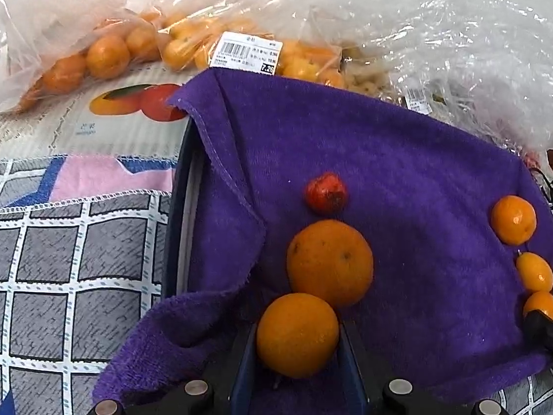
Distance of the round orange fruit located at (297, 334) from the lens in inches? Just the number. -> 4.1
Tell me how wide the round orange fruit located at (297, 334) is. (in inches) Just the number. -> 1.2
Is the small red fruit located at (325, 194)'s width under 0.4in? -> no
